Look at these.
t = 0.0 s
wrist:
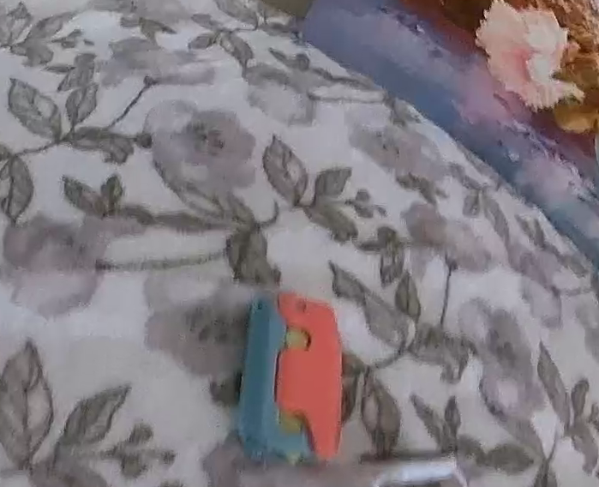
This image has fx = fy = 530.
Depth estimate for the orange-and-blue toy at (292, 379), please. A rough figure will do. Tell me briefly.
Depth: 208 millimetres.
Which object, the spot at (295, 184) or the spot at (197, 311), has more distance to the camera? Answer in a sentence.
It's the spot at (295, 184).
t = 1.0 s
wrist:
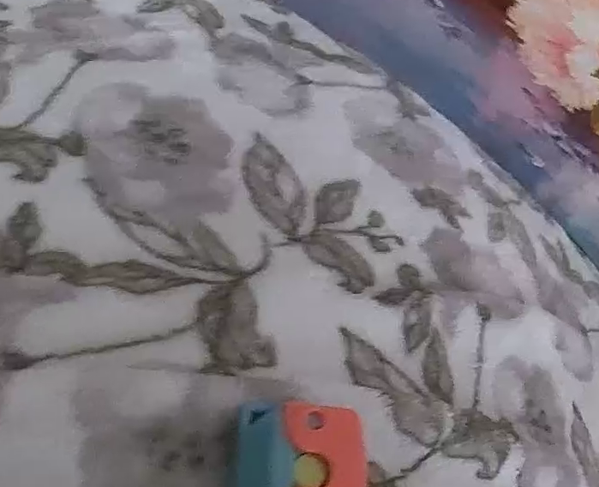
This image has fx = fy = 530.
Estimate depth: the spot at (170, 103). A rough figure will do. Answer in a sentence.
The spot at (170, 103) sits about 214 millimetres away.
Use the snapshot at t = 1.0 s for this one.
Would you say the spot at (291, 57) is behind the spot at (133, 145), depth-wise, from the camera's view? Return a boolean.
true
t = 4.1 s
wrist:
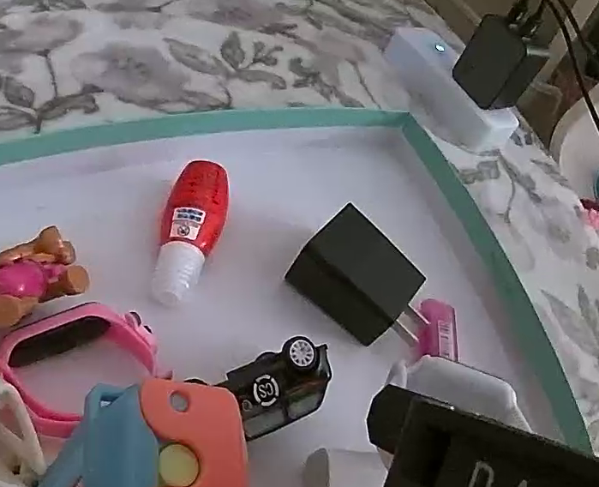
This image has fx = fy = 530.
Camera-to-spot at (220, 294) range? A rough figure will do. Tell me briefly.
Roughly 231 millimetres.
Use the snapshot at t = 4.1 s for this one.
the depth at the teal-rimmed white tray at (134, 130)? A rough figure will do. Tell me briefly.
Estimated at 247 millimetres.
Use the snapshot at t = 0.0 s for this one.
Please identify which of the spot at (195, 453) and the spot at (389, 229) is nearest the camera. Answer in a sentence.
The spot at (195, 453) is the nearer one.
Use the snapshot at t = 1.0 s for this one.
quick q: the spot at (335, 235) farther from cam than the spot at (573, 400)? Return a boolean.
false
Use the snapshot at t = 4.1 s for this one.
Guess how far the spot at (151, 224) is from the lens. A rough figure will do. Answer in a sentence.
Its depth is about 242 millimetres.
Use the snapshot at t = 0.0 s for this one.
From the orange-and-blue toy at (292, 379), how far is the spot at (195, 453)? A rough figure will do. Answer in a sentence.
They're about 49 millimetres apart.
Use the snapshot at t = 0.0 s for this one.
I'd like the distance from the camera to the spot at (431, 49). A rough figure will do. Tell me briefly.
Maybe 370 millimetres.
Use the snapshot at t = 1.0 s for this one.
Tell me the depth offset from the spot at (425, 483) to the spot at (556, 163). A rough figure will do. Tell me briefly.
138 millimetres.
